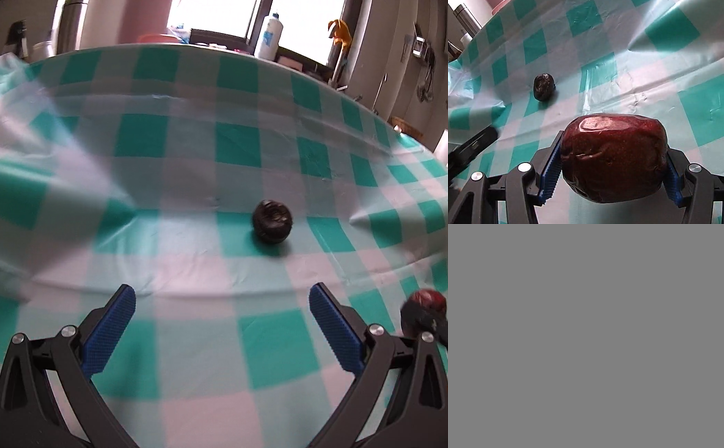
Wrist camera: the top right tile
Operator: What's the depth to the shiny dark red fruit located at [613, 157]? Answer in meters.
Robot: Maybe 0.078 m.
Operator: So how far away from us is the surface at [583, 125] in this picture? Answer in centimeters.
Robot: About 9.1 cm from the camera.
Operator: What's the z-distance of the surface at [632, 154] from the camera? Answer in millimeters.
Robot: About 77 mm.
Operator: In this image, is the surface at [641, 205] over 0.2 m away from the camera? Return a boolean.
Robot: False
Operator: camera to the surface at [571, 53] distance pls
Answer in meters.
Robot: 0.269 m or so.
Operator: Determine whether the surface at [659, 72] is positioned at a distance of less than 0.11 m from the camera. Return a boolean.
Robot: False
